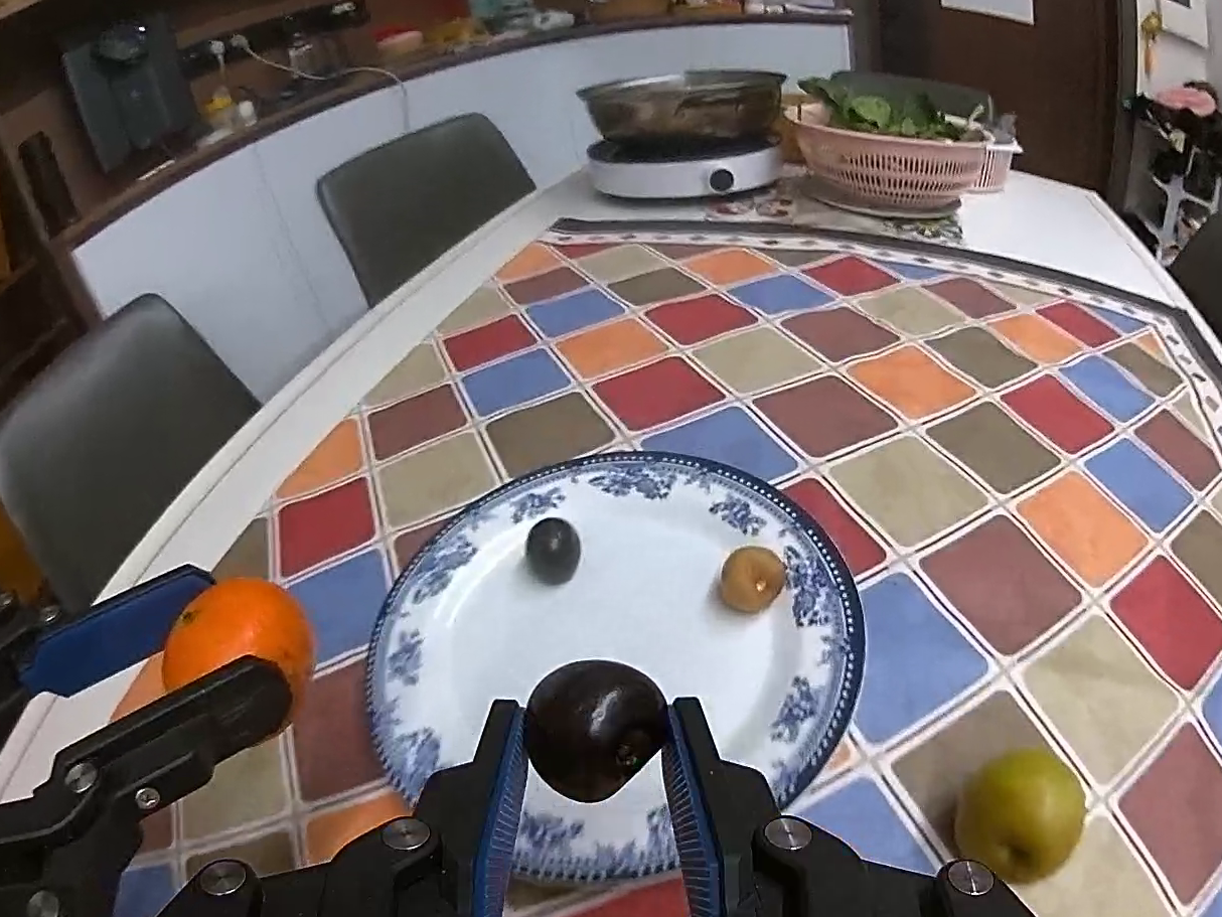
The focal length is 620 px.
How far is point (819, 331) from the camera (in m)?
0.415
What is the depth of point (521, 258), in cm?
60.6
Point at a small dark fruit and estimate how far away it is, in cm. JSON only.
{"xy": [593, 722], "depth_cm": 10.8}
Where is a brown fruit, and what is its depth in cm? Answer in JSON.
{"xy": [755, 577], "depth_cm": 25.3}
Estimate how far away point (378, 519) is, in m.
0.360
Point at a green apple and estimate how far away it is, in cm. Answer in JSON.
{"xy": [1018, 822], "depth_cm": 15.0}
